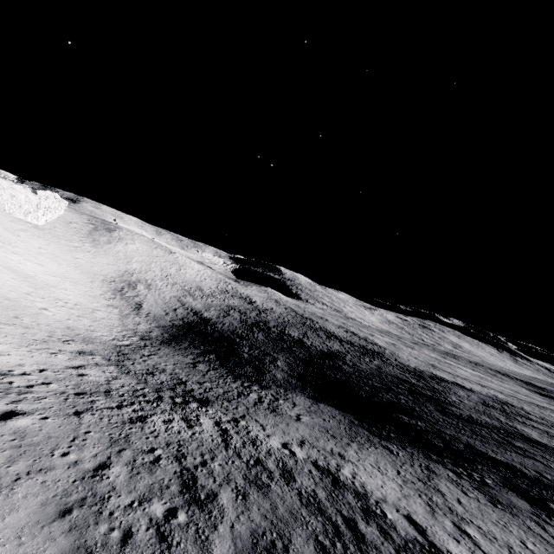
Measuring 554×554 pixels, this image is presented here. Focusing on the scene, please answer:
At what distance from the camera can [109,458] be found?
38.8 feet

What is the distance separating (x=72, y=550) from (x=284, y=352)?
162 ft

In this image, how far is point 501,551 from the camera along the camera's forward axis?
12.8m

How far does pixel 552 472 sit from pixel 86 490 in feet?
119

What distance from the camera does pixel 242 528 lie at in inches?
393

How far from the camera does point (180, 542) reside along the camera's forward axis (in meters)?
8.59

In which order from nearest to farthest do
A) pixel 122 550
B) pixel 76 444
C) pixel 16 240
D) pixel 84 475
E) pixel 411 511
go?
pixel 122 550
pixel 84 475
pixel 76 444
pixel 411 511
pixel 16 240

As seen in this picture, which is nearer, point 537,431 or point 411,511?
point 411,511

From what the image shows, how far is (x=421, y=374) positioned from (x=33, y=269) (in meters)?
77.3

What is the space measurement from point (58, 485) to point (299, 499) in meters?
9.73

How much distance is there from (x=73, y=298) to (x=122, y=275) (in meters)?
22.9

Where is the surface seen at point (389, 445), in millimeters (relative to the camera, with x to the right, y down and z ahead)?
(9852, 14796, 24344)

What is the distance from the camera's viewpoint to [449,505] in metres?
16.0

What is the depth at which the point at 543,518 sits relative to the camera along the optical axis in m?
16.9

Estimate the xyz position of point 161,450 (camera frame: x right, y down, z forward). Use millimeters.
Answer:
(-5779, 8679, 13852)

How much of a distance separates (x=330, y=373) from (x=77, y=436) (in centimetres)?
4028

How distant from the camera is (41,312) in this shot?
35531 millimetres

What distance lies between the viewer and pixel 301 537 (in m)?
10.4

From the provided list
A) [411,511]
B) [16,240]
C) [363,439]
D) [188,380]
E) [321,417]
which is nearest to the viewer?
[411,511]

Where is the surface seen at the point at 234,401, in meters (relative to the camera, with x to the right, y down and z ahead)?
(-4.25, 12.31, 27.45)

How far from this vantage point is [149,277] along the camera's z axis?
249ft

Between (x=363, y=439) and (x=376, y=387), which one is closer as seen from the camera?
(x=363, y=439)

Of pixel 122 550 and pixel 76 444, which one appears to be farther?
pixel 76 444
